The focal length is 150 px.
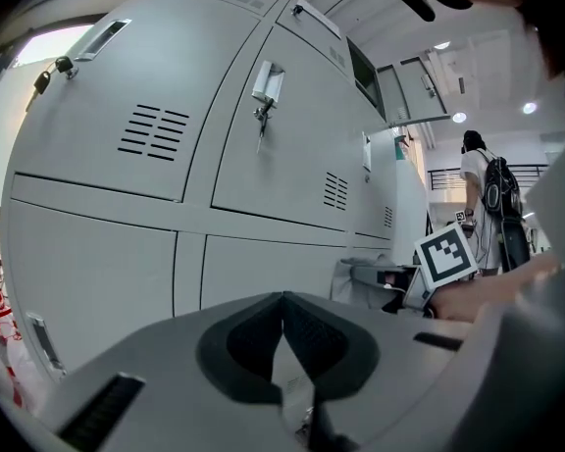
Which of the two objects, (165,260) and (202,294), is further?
(202,294)

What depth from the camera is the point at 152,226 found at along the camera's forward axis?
0.395 feet

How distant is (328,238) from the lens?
259 millimetres

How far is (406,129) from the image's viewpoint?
602 millimetres

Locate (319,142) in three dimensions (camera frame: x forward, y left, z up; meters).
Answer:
(0.238, -0.066, 0.148)

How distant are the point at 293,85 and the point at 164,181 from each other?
0.853ft

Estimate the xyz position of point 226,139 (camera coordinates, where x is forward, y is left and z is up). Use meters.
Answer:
(0.155, 0.068, 0.103)

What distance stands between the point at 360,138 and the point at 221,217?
1.241 feet

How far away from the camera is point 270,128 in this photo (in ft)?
0.607

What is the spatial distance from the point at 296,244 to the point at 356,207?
7.19 inches

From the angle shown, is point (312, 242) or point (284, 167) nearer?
point (284, 167)

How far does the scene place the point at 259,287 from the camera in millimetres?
190

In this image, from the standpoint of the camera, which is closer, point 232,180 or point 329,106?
point 232,180

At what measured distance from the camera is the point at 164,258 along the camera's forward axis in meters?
0.128

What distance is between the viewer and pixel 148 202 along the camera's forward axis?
4.60 inches

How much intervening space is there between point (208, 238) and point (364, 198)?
0.339 metres

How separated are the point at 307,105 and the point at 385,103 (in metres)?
0.577

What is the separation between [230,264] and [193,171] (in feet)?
0.373

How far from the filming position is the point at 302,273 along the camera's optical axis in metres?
0.231

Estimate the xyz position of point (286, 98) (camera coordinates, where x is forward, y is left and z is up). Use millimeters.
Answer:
(196, -8, 209)

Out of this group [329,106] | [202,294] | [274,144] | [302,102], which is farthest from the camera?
[329,106]

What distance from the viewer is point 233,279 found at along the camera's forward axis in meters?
0.171

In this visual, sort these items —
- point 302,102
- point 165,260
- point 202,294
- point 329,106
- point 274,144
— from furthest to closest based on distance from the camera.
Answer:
point 329,106 > point 302,102 > point 274,144 > point 202,294 > point 165,260
